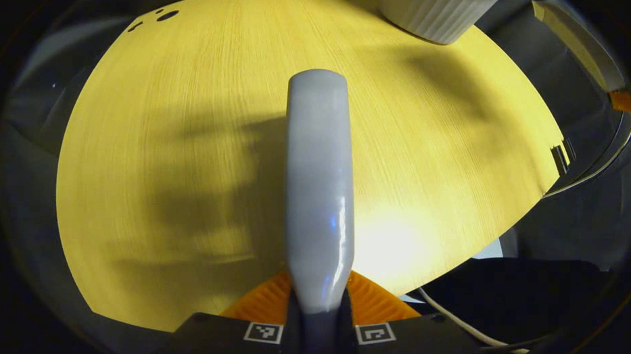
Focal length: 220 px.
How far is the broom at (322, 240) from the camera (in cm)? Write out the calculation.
Real size: about 3.5 cm
Edges: (286, 240), (354, 240)
Apparent size = 354 - 286 = 68 px
Depth = focal length * real size / apparent size = 220 * 3.5 / 68 = 11.3 cm
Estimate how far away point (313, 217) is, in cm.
10.3
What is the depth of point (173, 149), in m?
0.16
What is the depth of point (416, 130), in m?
0.20
